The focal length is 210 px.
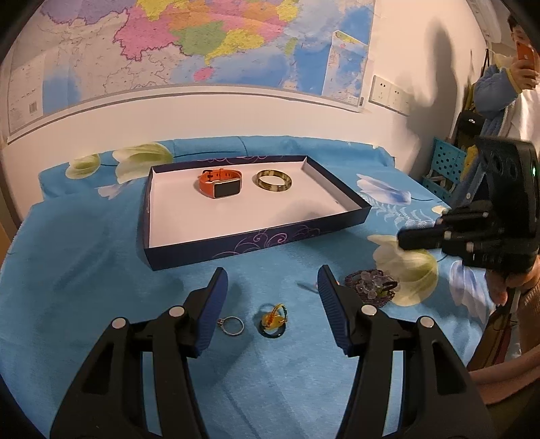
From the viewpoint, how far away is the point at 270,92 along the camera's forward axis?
382 mm

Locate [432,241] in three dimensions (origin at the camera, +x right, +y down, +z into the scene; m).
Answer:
(0.141, 0.021, 0.141)

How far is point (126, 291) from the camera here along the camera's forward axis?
0.151 metres

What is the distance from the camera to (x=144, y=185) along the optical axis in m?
0.285

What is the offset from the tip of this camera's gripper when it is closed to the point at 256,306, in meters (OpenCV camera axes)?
(-0.014, 0.044, 0.041)

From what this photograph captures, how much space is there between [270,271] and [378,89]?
0.595 metres

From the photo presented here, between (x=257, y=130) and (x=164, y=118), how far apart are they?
200 millimetres

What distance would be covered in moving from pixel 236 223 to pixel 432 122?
1.004 metres

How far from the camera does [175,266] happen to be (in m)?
0.188

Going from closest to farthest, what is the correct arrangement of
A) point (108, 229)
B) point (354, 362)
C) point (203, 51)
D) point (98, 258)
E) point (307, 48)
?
point (354, 362)
point (98, 258)
point (108, 229)
point (203, 51)
point (307, 48)

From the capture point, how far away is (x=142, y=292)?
0.512ft

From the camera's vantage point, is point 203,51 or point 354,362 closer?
point 354,362

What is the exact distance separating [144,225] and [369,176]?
0.475 meters

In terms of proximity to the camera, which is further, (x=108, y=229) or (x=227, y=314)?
(x=108, y=229)

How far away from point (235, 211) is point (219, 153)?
17.5cm

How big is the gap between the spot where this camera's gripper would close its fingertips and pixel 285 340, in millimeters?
69

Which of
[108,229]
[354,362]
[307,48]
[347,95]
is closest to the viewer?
[354,362]

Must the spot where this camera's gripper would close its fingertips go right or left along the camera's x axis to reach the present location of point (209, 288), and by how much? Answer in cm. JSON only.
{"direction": "left", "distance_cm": 3.1}

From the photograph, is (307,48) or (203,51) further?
(307,48)

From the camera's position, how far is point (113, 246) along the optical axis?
0.610 feet

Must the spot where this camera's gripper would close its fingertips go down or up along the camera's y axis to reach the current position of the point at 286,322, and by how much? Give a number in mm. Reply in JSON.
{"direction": "down", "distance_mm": 55}

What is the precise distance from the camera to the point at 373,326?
64mm

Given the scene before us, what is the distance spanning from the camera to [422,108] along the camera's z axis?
593 millimetres

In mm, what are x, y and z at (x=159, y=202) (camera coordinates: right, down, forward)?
(-158, -21, 261)

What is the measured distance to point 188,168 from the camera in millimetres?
316

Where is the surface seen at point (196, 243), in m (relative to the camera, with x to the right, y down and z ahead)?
(-0.070, 0.024, 0.183)

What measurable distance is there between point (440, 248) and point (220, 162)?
0.332 m
